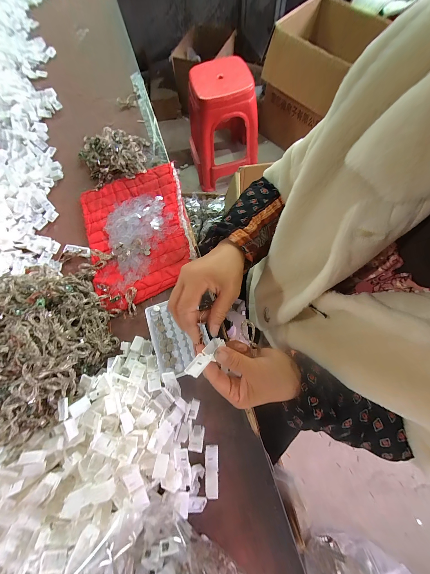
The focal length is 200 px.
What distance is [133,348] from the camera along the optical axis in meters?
0.359

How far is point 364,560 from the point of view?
0.693 meters

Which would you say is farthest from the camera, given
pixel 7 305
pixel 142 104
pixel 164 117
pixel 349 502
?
pixel 164 117

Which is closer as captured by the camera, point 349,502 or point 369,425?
point 369,425

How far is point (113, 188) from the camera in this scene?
0.477m

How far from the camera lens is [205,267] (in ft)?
0.782

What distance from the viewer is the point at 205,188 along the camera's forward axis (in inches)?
51.90

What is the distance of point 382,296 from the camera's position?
0.185m

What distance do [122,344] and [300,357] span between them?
29.4 centimetres

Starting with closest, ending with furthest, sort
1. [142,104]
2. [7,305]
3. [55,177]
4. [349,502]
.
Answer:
[7,305]
[55,177]
[142,104]
[349,502]

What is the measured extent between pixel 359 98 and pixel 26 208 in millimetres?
634

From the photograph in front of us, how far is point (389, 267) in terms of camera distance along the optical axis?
0.645ft

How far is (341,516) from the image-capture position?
836mm

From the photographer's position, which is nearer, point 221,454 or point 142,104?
point 221,454

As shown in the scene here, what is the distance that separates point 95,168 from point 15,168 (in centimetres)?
19.7

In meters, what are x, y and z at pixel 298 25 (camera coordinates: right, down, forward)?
(0.437, -1.363, 1.059)

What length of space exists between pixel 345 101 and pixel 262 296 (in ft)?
0.812

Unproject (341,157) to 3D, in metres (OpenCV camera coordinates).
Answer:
(0.123, -0.125, 0.196)

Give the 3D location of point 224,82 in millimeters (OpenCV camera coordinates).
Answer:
(44, -953, 947)

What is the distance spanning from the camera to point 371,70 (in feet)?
0.549

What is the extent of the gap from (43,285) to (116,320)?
0.139 meters

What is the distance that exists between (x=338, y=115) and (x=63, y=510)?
1.802ft

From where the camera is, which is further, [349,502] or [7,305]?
[349,502]
